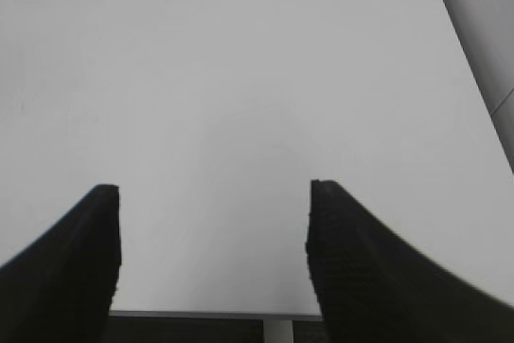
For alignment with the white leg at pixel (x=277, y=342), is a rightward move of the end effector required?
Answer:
yes
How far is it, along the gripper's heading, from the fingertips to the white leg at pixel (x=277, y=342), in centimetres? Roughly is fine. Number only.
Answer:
16
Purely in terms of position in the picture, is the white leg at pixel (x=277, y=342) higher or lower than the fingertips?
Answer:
lower
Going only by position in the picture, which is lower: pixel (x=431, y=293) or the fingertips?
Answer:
pixel (x=431, y=293)
